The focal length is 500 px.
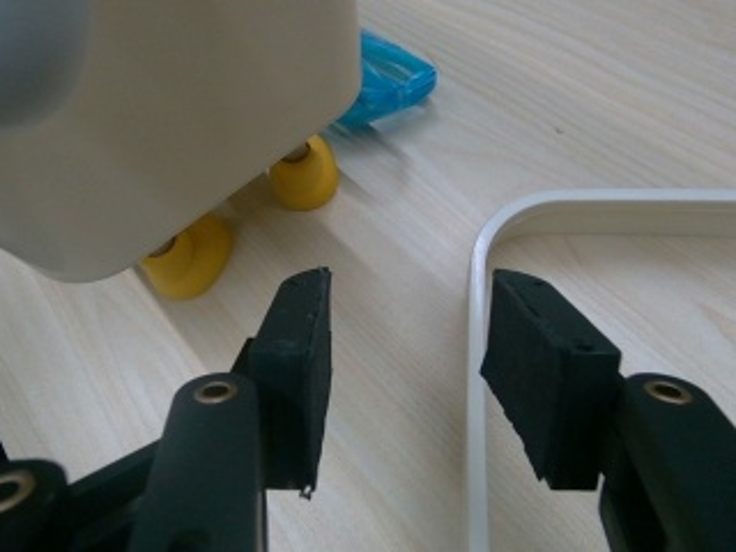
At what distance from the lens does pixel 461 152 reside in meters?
0.268

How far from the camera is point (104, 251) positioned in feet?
0.501

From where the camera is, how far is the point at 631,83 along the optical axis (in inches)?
11.03

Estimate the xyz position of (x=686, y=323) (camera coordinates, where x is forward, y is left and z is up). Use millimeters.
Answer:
(208, -134, -20)

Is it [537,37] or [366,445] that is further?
[537,37]

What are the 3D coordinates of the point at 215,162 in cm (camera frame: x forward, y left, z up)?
(15.9, 4.9, 3.6)

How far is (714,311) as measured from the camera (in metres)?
0.210

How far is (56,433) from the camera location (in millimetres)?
212

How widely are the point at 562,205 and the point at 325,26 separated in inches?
4.93

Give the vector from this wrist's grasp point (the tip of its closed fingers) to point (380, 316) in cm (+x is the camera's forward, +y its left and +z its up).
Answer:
(11.2, 0.3, -1.2)

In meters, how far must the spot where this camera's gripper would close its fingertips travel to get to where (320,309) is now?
0.030

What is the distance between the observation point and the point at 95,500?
0.200 ft

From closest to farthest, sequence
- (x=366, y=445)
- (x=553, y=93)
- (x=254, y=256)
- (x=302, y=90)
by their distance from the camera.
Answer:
(x=302, y=90)
(x=366, y=445)
(x=254, y=256)
(x=553, y=93)

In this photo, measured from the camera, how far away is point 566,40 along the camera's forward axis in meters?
0.304

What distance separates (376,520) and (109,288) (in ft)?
0.551

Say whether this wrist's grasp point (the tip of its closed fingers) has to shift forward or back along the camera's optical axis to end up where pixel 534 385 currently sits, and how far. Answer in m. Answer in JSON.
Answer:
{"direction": "back", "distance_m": 0.032}

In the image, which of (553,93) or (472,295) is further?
(553,93)

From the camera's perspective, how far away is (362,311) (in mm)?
227

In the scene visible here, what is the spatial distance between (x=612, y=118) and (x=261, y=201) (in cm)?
19.4

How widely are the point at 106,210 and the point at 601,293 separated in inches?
7.67

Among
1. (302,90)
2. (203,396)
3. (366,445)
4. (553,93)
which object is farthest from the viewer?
(553,93)

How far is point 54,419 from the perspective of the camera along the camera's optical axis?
21.5cm

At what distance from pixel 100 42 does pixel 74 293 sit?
0.563 ft

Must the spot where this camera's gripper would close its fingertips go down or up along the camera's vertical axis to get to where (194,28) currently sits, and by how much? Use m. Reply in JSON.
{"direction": "up", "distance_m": 0.068}

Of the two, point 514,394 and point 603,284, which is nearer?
point 514,394

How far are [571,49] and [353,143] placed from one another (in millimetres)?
147

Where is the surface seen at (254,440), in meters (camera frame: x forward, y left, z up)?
(0.060, 0.014, -0.020)
